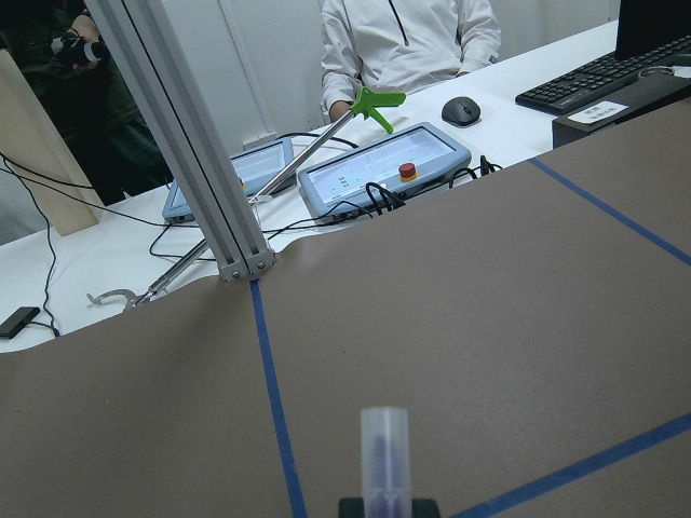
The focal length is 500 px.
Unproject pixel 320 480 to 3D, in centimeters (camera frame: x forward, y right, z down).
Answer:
(37.8, -1.9, 17.0)

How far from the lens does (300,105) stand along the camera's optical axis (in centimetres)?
247.6

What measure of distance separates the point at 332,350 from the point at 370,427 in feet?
1.007

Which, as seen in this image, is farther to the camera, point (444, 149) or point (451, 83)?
point (451, 83)

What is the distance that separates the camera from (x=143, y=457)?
1.450ft

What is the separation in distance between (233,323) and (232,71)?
2.025 meters

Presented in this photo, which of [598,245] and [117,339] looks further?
[117,339]

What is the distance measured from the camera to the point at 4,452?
492mm

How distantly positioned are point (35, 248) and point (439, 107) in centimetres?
100.4

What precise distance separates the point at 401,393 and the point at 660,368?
19.9 cm

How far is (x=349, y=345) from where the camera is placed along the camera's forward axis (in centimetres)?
48.4

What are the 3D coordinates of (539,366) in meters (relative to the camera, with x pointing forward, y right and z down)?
(0.407, 0.158, 0.089)

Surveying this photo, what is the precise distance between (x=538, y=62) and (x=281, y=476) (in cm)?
120.9

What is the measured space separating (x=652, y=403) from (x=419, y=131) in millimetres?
767

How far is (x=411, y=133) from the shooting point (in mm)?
1032

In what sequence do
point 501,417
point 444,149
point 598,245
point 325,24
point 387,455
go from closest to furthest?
point 387,455 → point 501,417 → point 598,245 → point 444,149 → point 325,24

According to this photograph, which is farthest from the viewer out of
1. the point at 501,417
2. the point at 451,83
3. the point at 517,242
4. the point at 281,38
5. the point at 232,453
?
the point at 281,38

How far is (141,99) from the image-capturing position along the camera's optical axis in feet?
1.614

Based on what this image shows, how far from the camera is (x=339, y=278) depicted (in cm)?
57.4

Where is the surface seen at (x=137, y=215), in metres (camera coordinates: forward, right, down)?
(1.152, -0.481, -0.097)

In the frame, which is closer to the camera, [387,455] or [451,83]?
[387,455]

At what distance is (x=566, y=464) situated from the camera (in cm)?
33.7

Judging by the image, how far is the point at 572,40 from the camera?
1300 mm
